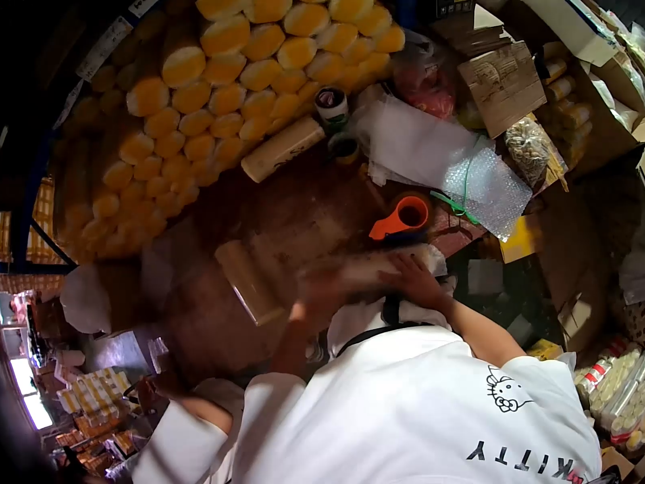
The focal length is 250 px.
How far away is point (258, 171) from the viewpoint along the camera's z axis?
632 mm

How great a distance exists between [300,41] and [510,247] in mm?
1146

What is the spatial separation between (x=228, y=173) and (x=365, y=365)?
679mm

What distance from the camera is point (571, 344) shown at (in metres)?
0.83

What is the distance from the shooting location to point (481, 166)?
547 mm

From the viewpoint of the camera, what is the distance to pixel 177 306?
742 millimetres

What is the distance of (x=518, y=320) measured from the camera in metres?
1.03

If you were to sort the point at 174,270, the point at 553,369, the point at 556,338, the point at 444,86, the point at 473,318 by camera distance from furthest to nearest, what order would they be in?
the point at 556,338 > the point at 174,270 > the point at 444,86 > the point at 473,318 > the point at 553,369

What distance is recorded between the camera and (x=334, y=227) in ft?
2.13

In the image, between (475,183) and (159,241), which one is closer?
(475,183)

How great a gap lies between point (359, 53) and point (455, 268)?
1.13 meters

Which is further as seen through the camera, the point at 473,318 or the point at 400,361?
the point at 473,318

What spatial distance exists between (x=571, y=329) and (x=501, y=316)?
1.823ft

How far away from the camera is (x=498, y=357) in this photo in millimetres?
258

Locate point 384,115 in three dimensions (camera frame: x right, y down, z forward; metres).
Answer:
(0.145, -0.315, 0.545)

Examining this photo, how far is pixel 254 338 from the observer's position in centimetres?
70.5

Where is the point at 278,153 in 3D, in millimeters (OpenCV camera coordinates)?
(-126, -241, 646)

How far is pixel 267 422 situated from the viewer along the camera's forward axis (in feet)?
0.83

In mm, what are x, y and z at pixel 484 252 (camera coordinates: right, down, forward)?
(799, 50, 1039)

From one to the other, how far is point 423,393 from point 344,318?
0.29m

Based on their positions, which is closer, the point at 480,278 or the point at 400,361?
the point at 400,361

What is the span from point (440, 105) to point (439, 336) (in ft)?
1.88

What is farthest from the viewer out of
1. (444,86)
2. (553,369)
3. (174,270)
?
(174,270)
